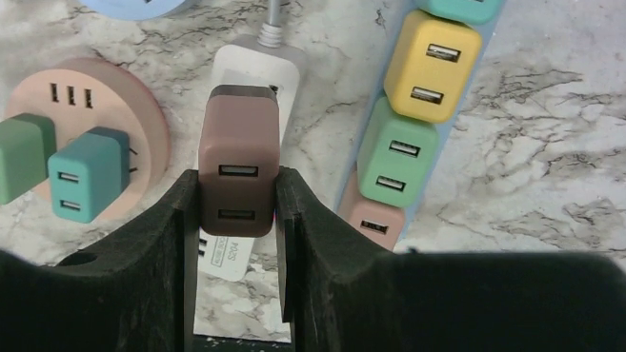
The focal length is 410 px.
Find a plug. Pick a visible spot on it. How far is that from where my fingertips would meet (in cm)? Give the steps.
Where the fingertips would meet: at (241, 177), depth ≈ 14.9 cm
Plug: at (437, 48), depth ≈ 16.1 cm
Ahead = object depth - fingertip depth = 16.1 - 14.9 = 1.2 cm
Right of the fingertips ≈ 7.6 cm
Down from the fingertips ≈ -4.9 cm
Total distance = √(ahead² + right² + down²) = √(1.2² + 7.6² + (-4.9)²) = 9.1 cm
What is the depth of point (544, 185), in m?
0.242
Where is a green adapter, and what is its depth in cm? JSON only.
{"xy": [401, 138], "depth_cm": 17.5}
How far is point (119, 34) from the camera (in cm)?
26.6
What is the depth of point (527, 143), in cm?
23.6
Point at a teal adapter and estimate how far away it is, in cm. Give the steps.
Pixel: (90, 176)
Edges: (88, 131), (88, 222)
Span in the image = 222 - 131 = 91 px
True span ≈ 5.2 cm
Distance from the camera = focal length × true span / span in the image = 410 × 5.2 / 91 = 23.4 cm
